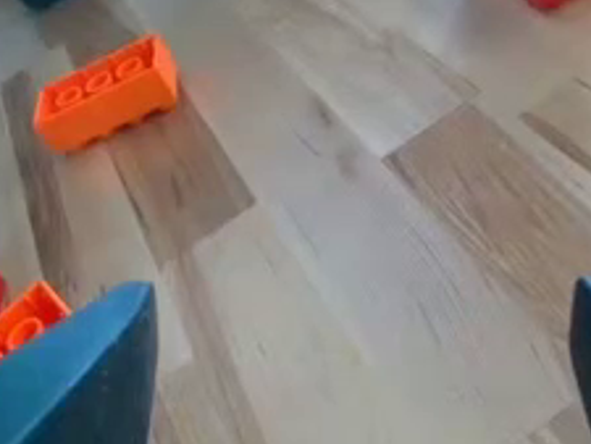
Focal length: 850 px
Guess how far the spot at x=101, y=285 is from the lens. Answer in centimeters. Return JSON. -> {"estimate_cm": 32.0}
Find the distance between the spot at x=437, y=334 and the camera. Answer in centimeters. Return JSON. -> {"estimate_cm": 24.2}
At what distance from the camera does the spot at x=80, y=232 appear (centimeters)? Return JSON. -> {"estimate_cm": 34.9}
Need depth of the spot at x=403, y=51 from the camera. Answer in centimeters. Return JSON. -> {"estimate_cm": 33.8}
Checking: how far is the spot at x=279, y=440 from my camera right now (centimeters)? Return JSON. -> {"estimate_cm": 24.1}
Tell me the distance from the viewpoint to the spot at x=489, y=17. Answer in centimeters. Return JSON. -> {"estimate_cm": 33.0}
